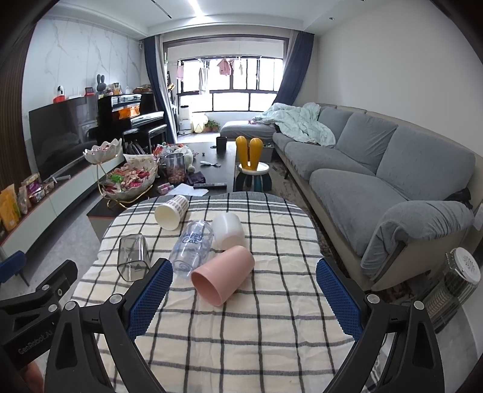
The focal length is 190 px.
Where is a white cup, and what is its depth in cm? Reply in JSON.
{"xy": [228, 232], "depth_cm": 39.7}
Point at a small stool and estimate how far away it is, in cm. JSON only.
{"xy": [262, 183], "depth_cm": 170.4}
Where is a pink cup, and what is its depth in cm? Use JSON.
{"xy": [217, 279], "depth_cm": 27.9}
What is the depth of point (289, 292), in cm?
32.8
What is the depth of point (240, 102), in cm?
428.3
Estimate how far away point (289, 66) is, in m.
2.573
